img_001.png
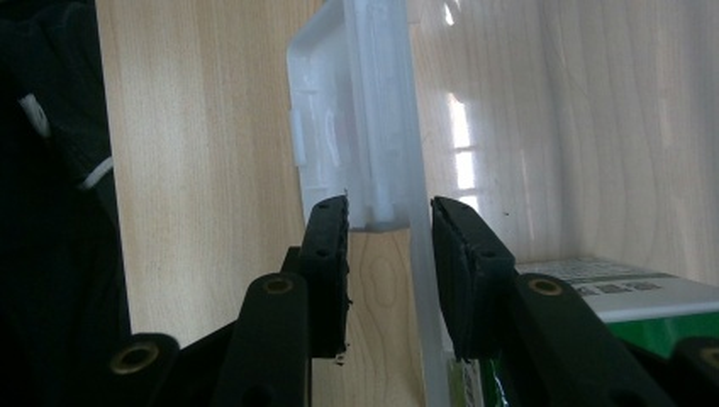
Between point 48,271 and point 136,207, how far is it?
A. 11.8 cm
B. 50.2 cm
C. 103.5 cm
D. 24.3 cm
A

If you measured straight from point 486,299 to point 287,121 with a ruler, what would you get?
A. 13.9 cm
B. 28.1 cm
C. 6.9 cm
A

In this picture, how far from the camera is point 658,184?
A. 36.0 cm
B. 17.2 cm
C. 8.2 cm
B

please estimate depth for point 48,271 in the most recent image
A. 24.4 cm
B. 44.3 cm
A

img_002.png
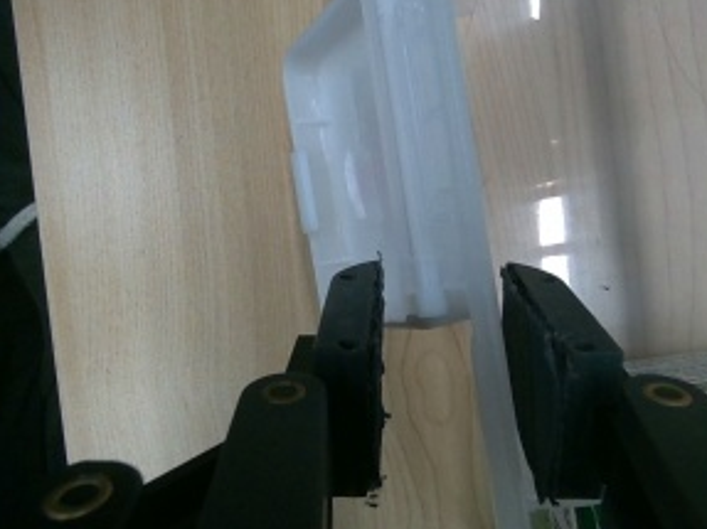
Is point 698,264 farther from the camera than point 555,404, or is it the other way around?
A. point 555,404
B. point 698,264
B

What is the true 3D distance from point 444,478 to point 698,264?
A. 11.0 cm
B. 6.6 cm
A

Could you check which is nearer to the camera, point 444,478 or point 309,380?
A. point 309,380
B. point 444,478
A

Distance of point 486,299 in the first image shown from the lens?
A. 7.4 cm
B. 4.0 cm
A

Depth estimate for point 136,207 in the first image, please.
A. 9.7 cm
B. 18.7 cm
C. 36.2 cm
B

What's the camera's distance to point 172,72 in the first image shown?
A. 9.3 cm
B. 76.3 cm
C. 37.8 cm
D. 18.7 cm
D

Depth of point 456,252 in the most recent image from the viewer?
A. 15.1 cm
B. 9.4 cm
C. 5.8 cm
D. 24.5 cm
B

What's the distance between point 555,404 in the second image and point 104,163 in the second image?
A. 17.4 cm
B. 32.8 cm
A

